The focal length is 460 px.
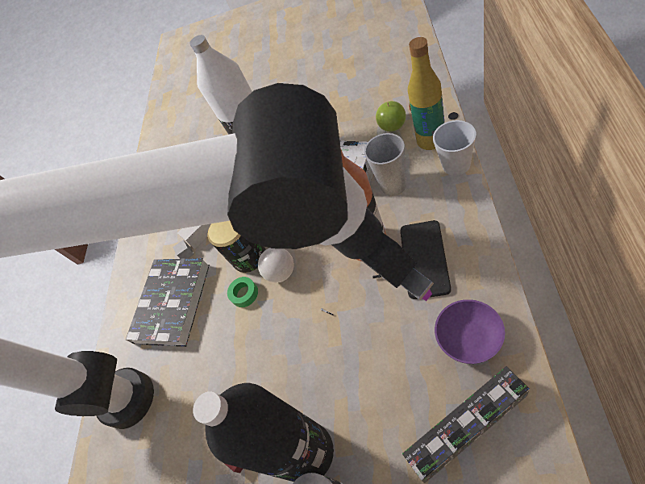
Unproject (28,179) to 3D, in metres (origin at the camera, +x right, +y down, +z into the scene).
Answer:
(-0.212, -0.045, 0.333)

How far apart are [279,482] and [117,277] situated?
1.870ft

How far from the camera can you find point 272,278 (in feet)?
2.759

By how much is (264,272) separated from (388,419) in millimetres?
326

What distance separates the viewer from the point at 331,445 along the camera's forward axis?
694 millimetres

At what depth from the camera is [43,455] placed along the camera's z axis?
1.610m

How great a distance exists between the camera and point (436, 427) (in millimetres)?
635

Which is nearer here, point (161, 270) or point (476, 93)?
point (161, 270)

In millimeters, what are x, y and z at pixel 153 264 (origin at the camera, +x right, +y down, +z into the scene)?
(-350, 48, 959)

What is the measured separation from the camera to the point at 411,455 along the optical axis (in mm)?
626

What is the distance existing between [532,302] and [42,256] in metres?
2.082

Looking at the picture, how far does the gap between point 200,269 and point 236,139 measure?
65.8 centimetres

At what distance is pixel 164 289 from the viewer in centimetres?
91.7

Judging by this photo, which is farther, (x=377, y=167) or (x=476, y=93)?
(x=476, y=93)

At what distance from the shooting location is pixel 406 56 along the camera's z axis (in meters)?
1.109

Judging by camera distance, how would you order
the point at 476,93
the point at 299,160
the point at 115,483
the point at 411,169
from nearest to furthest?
1. the point at 299,160
2. the point at 115,483
3. the point at 411,169
4. the point at 476,93

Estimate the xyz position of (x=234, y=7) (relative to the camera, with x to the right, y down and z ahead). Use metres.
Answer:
(-0.359, -0.953, 1.882)

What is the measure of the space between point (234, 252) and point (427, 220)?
14.22 inches

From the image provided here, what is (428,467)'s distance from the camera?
613 millimetres

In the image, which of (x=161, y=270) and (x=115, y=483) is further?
(x=161, y=270)

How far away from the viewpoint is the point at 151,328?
2.876 feet

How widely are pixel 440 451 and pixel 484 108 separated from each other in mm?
1546

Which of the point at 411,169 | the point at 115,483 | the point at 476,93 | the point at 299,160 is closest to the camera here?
the point at 299,160
